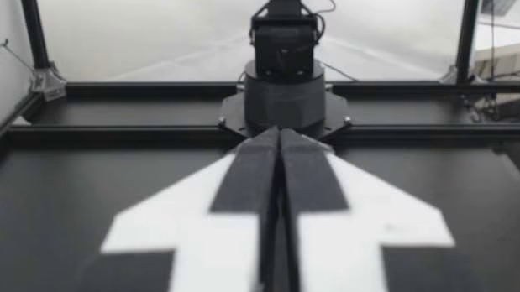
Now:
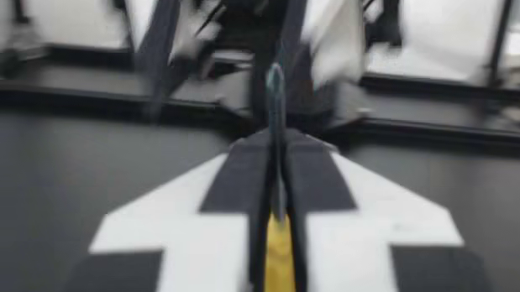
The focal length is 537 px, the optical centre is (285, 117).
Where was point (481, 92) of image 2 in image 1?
[454, 90]
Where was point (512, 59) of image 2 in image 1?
[482, 53]
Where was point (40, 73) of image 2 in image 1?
[62, 113]
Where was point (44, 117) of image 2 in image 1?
[74, 152]
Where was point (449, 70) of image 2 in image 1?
[426, 71]
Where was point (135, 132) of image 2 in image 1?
[153, 158]
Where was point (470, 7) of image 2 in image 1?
[437, 15]
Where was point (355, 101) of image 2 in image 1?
[341, 110]
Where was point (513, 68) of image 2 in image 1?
[483, 62]
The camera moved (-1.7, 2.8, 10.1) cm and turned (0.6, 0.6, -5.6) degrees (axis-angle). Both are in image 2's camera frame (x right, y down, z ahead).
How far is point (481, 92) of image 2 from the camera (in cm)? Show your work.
Match in image 1: (454, 90)
Lens distortion: small
Without the rotation = (454, 90) rotated by (-0.6, -0.6, 5.6) degrees = (449, 112)
Parallax in x = 449 − 481 = -32 px
Pixels from centre = 449 − 285 = 164 px
Depth = (focal length × move right − pixels from centre × move ahead) ÷ parallax = (537 × (-1.7) − 164 × 10.1) ÷ (-32) = (-912.9 − 1656.4) ÷ (-32) = -2569.3 ÷ (-32) = 80.3 cm
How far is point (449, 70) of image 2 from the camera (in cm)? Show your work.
Match in image 1: (426, 71)
Lens distortion: small
Without the rotation = (426, 71) rotated by (-0.6, -0.6, 5.6) degrees = (423, 90)
Parallax in x = 423 − 449 = -26 px
Pixels from centre = 423 − 285 = 138 px
Depth = (focal length × move right − pixels from centre × move ahead) ÷ parallax = (537 × (-1.7) − 138 × 10.1) ÷ (-26) = (-912.9 − 1393.8) ÷ (-26) = -2306.7 ÷ (-26) = 88.7 cm
